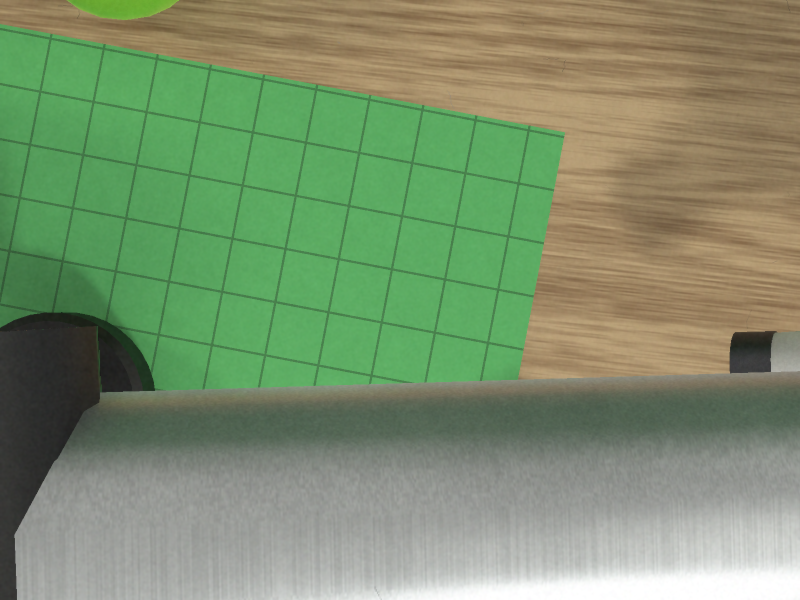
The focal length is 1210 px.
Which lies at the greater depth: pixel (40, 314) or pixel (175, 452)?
pixel (40, 314)

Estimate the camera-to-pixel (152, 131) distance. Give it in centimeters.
59.9

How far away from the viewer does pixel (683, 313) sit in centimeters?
60.0

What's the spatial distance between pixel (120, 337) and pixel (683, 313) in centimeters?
27.6

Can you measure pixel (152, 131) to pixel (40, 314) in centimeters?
10.7

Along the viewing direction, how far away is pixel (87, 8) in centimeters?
55.5

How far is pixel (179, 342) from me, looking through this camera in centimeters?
59.9

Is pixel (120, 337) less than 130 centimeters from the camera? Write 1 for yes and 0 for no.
1

